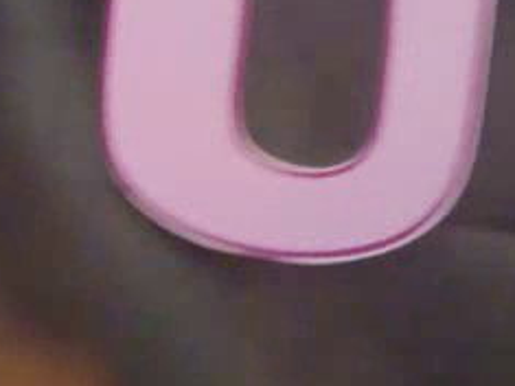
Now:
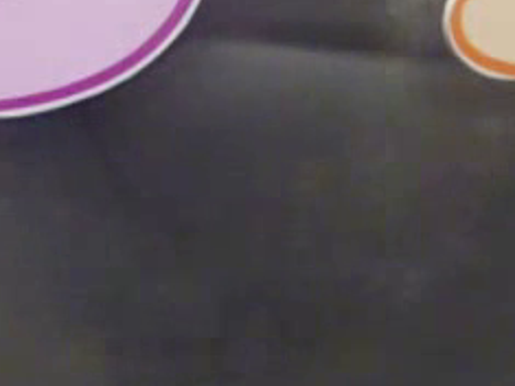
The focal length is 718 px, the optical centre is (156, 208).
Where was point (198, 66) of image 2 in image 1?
[437, 238]
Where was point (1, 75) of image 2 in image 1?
[308, 235]
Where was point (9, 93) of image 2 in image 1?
[312, 247]
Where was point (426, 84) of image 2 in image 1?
out of view
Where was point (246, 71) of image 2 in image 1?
[469, 244]
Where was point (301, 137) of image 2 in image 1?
[502, 294]
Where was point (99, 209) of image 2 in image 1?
[360, 331]
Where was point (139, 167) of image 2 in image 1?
[392, 306]
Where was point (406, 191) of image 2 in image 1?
out of view
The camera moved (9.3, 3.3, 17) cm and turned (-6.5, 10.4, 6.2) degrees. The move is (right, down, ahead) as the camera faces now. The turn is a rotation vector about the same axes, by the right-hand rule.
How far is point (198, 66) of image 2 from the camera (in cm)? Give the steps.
Same point in image 1: (437, 238)
Lens distortion: too large to triangulate
Depth ≈ 34.6 cm
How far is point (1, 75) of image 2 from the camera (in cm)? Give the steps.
Same point in image 1: (308, 235)
Lens distortion: too large to triangulate
Depth ≈ 35.3 cm
